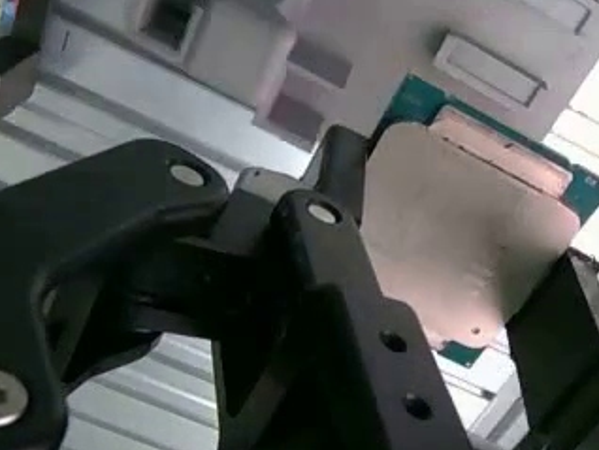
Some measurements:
The range from the camera to the small square silver cpu chip located at (479, 211) is 14 cm.
The point at (178, 96) sits 42 cm from the camera.
Depth-wise, of the point at (419, 115) and the point at (598, 159), the nearer is the point at (419, 115).
Between the point at (398, 106) and the point at (347, 264), the one closer to the camera is the point at (347, 264).
